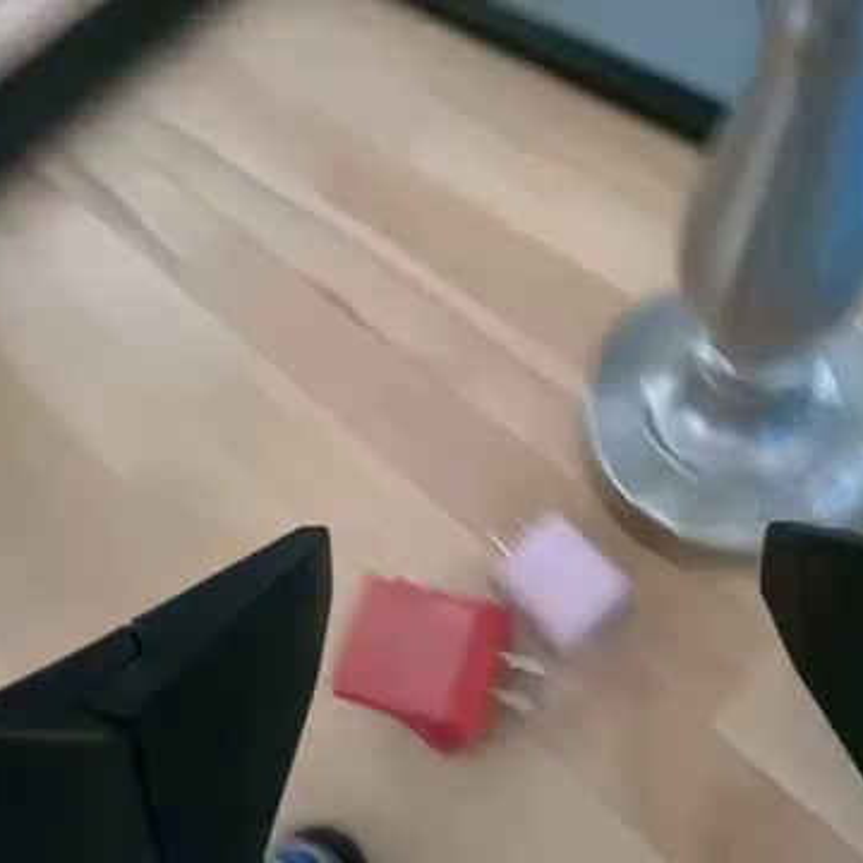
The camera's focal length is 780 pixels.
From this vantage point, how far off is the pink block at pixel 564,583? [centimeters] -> 30.6
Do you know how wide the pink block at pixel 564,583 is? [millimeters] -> 47
